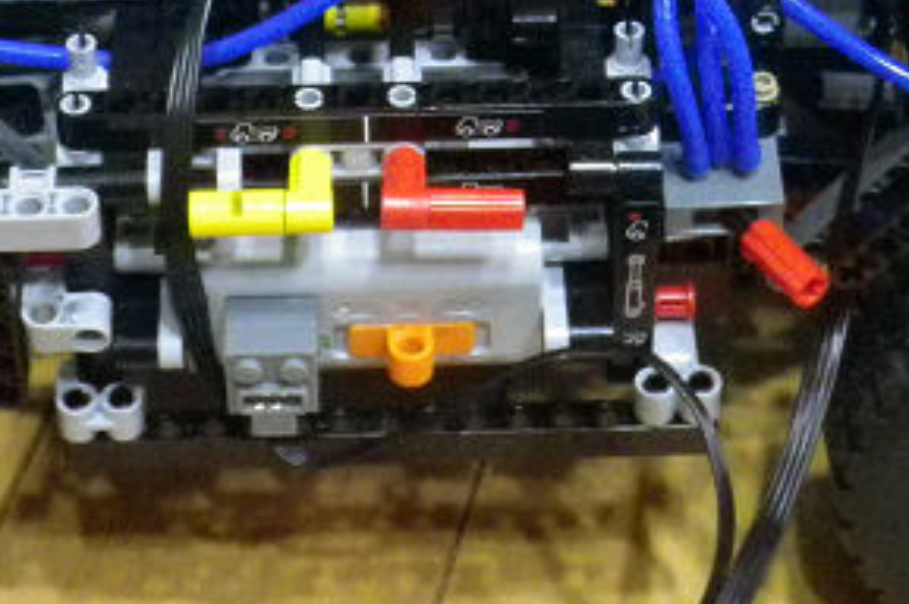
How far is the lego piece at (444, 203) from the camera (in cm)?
50.6
